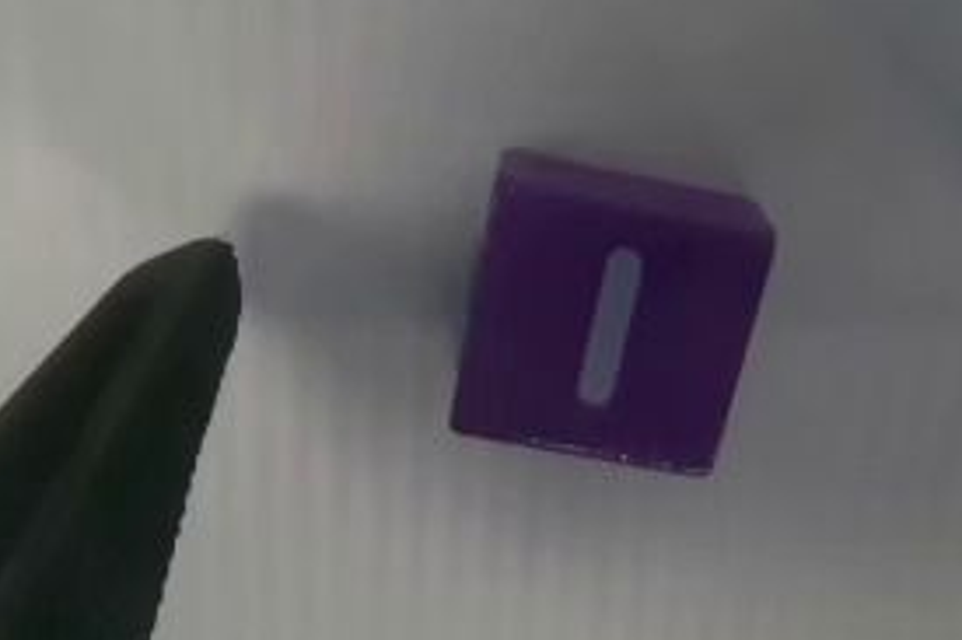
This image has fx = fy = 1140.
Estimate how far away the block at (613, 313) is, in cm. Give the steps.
Physical span ≈ 3.0 cm
Endpoints: (583, 452), (643, 175)
Span in pixels = √((643 - 583)² + (452 - 175)²) = 283 px
Depth = focal length × physical span / span in pixels = 1140 × 3.0 / 283 = 12.1 cm
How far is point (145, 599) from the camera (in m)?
0.103
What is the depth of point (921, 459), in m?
0.138
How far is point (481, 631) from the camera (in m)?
0.146
